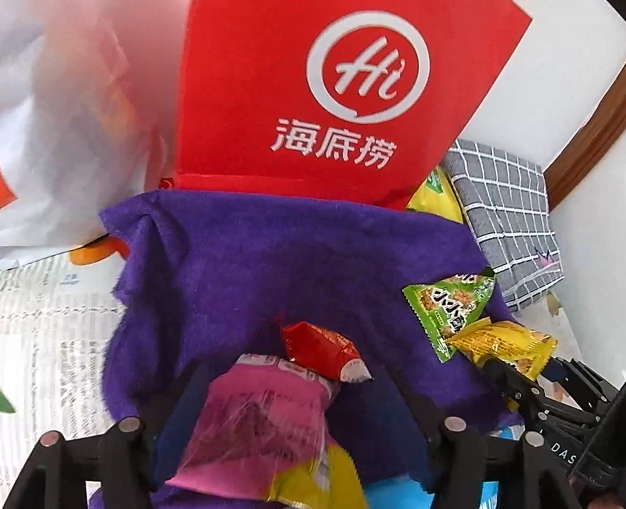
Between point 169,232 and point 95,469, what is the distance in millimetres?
168

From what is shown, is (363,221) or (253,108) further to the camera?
(363,221)

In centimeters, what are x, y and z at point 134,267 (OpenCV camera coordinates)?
(-10.8, 0.5, 15.7)

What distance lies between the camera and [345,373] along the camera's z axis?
0.500ft

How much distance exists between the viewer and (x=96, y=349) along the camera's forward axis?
0.475 feet

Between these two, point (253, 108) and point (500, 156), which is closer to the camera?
point (253, 108)

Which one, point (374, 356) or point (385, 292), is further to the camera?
point (385, 292)

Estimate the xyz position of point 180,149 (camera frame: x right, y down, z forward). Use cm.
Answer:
(-8.8, -7.4, 17.9)

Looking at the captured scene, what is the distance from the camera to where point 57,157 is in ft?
0.370

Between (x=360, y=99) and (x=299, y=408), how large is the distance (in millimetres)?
187

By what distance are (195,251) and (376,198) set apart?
0.166 meters

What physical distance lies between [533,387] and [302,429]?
16.4 cm

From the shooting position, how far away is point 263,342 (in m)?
0.190

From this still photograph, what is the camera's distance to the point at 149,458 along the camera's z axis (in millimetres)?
54

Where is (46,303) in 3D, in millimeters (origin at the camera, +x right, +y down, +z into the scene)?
(-189, 29, 146)

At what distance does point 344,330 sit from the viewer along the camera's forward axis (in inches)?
8.53

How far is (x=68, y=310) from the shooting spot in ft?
0.495

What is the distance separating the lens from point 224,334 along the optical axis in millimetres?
184

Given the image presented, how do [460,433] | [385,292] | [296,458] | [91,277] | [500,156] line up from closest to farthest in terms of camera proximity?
[460,433], [296,458], [91,277], [385,292], [500,156]

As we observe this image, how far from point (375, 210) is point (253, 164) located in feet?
0.395

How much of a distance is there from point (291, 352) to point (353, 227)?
0.148m

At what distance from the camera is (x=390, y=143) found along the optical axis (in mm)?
219

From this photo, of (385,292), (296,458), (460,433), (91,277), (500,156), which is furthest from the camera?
(500,156)
